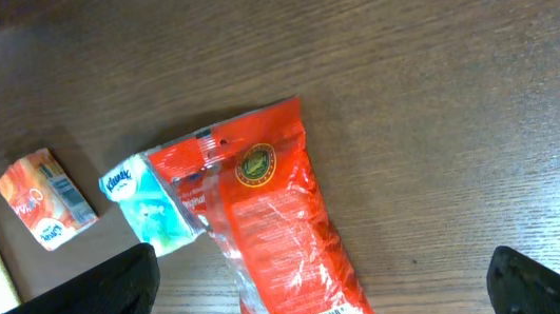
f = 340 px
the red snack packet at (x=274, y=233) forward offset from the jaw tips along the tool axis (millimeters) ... 94
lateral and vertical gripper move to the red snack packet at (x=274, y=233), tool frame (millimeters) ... 29 to the left, 69 down
